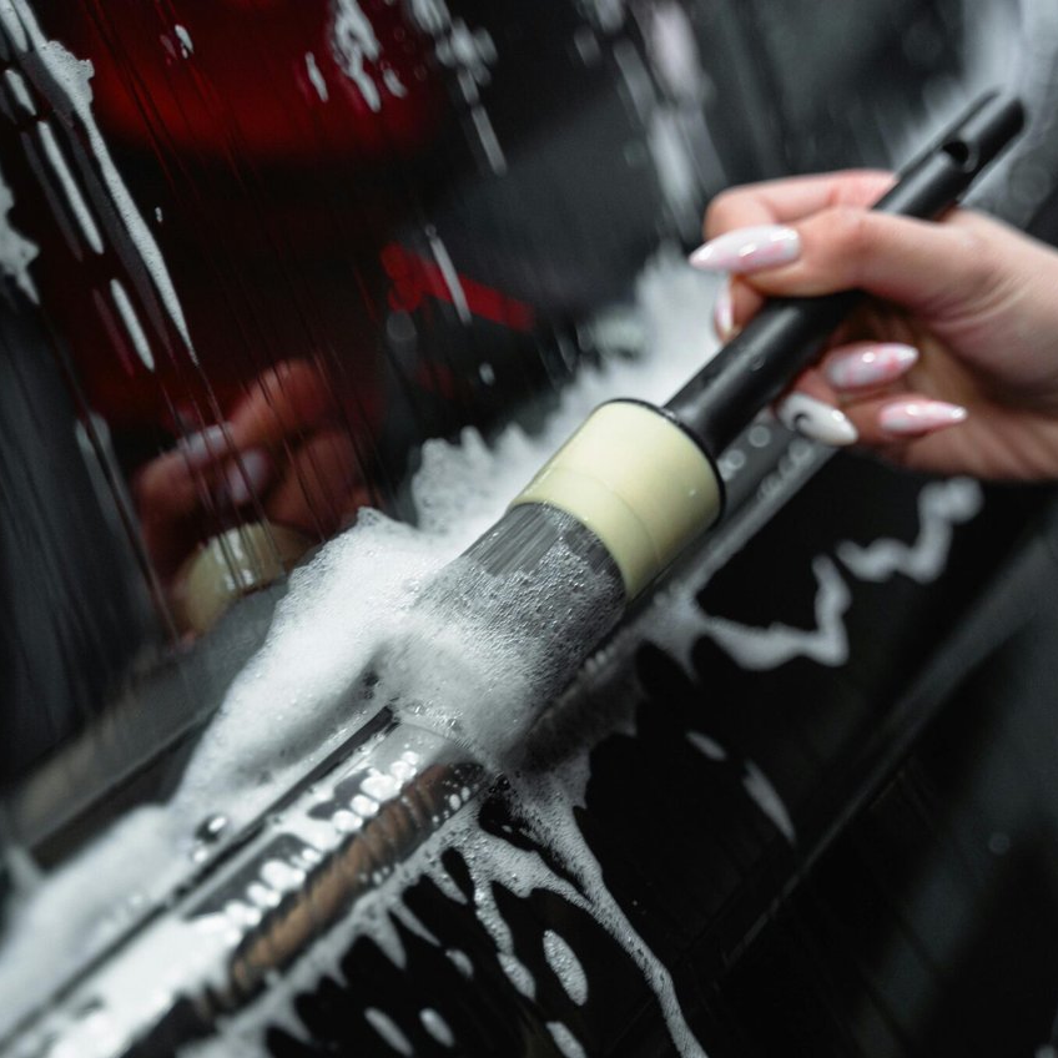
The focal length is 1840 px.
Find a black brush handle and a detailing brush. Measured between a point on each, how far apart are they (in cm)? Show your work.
Black brush handle: at (822, 316), depth ≈ 51.8 cm
Detailing brush: at (643, 488), depth ≈ 44.0 cm
Gap in the image plane ≈ 7.4 cm
Depth gap = 51.8 - 44.0 = 7.8 cm
Distance = √(gap in the image plane² + depth gap²) = √(7.4² + 7.8²) = 10.8 cm
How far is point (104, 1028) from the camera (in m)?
0.357
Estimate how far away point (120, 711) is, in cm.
39.1
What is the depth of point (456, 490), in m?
0.461
